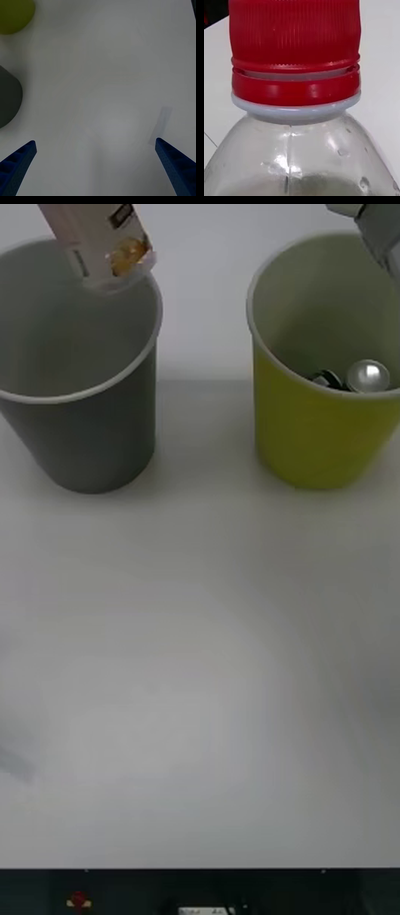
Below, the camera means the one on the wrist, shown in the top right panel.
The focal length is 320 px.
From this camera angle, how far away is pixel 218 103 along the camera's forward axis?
2.131ft

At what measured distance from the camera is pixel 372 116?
61.5 cm

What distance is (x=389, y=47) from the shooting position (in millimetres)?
736

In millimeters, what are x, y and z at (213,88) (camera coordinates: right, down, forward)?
(-187, -18, 677)

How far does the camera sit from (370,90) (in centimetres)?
65.6

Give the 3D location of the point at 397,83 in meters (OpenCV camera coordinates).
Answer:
(0.196, -0.028, 0.664)

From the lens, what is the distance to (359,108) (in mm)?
626

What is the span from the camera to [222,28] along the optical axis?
803mm

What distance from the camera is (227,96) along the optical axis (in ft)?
2.168

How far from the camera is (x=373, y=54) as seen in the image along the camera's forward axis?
28.52 inches

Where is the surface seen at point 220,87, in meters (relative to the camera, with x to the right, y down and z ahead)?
(-0.171, -0.020, 0.677)

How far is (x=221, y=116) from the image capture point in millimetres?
629
